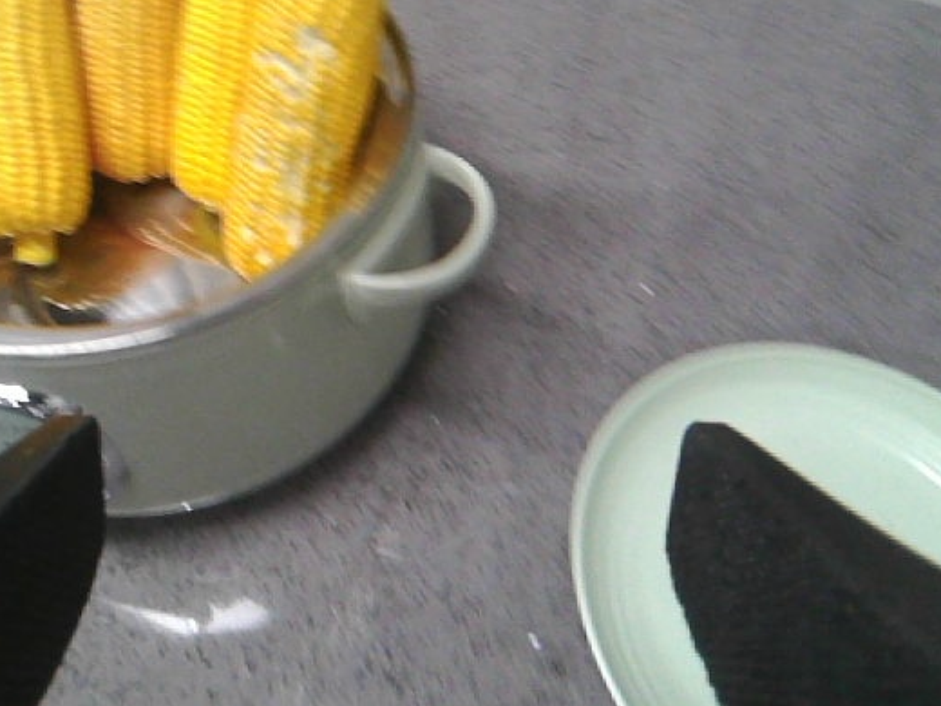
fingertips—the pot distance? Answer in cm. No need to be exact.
19 cm
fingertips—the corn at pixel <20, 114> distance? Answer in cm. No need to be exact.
30 cm
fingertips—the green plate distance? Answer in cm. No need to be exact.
33 cm
